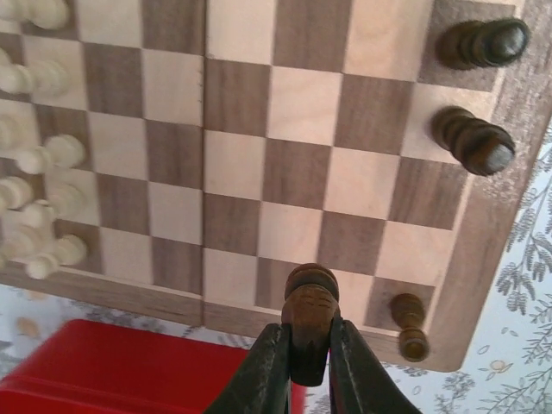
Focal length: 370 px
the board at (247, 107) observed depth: 164 mm
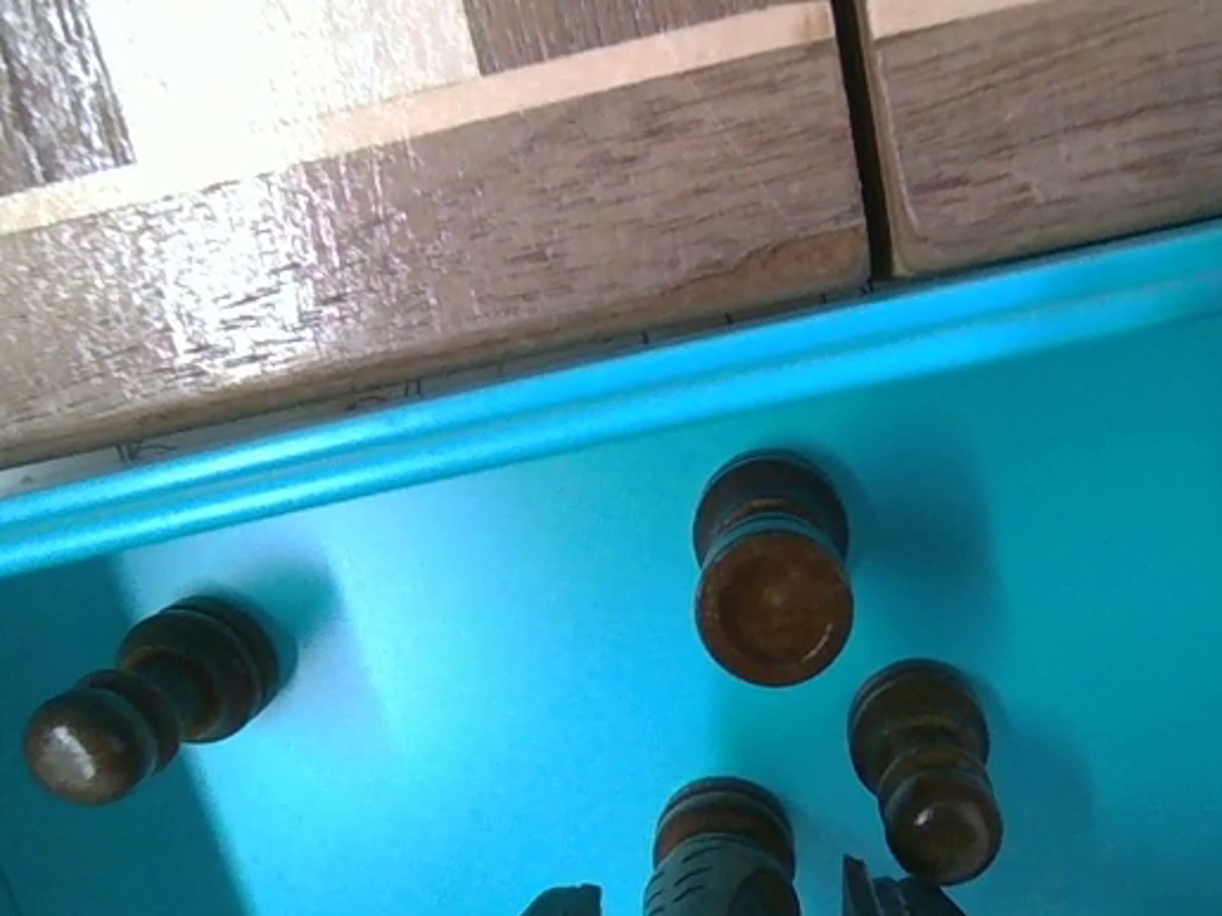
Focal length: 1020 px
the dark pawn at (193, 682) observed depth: 108 mm
